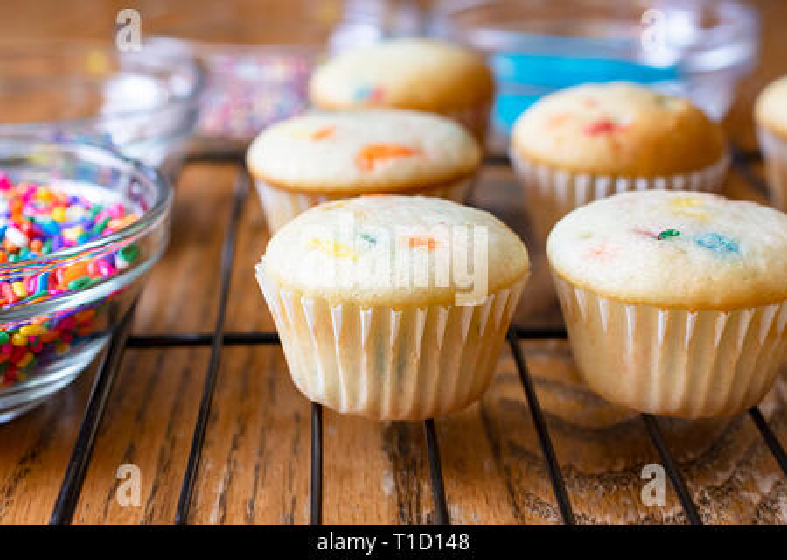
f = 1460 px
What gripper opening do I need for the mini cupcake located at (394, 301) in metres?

0.045 m.

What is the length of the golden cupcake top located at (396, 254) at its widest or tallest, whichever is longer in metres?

0.047 m.

